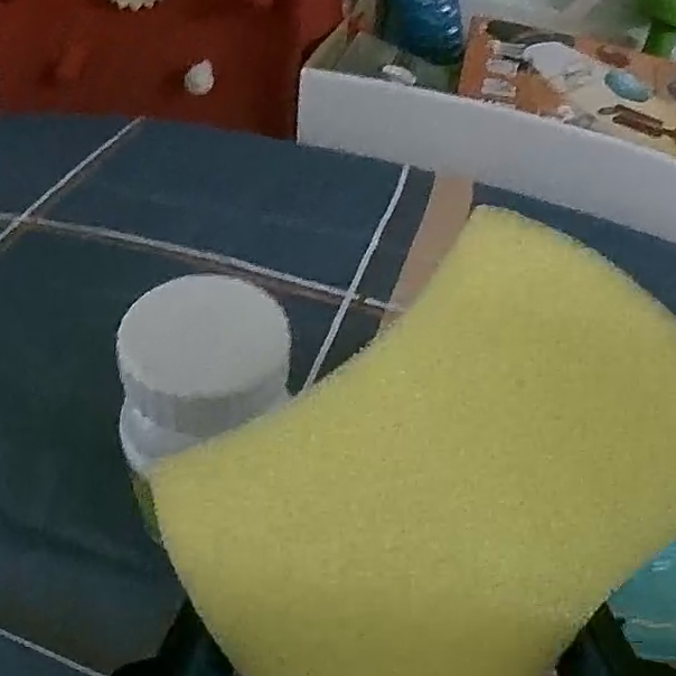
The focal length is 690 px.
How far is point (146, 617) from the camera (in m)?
0.237
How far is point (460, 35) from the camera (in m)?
0.641
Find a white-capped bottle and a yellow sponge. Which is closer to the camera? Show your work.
White-capped bottle: at (203, 374), depth: about 18.5 cm
Yellow sponge: at (460, 508), depth: about 10.7 cm
Depths: 10.7 < 18.5
Closer to the camera: yellow sponge
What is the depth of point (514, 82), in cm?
51.8
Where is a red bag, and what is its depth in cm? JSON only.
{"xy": [169, 5], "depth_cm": 43.9}
